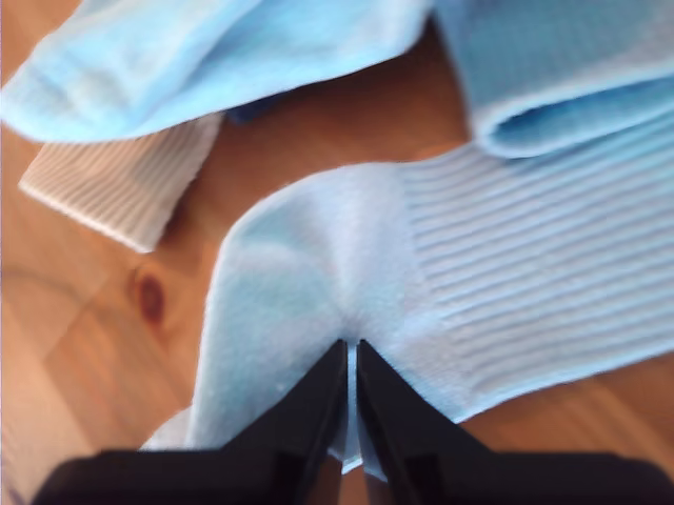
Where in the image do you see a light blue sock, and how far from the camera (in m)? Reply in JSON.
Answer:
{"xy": [421, 283], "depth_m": 0.129}

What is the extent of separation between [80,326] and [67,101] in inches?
3.53

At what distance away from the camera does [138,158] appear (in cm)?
17.2

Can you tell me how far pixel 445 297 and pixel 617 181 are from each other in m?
0.051

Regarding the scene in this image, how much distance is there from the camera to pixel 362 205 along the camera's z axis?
13.0 cm

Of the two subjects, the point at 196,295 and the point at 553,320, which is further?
the point at 196,295

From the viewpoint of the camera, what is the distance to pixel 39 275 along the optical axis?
0.192 meters

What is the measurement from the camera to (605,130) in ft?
0.394

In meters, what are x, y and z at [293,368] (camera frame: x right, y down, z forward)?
(-0.013, 0.030, 0.126)

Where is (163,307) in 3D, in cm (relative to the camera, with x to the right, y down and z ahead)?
(-6.3, 1.9, 16.7)

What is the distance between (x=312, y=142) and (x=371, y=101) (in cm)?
2.3

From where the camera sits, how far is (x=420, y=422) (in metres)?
0.087

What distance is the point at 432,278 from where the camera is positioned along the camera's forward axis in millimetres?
128

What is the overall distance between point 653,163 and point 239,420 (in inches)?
4.79

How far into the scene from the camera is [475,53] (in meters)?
0.126

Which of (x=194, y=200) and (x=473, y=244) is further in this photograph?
(x=194, y=200)

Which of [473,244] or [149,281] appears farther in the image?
[149,281]

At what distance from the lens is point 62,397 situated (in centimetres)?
18.0
